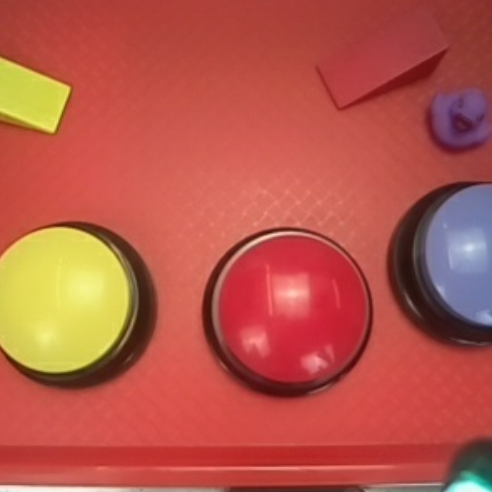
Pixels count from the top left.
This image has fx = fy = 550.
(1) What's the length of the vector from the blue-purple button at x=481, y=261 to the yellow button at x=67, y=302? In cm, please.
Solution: about 20.6 cm
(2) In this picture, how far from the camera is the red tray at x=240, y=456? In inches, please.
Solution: about 11.4 in
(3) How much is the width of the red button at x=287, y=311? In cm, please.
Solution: about 8.2 cm
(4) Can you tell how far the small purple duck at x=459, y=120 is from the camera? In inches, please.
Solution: about 11.5 in
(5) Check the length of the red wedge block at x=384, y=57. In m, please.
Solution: about 0.070 m
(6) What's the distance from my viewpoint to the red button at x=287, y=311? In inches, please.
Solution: about 10.7 in
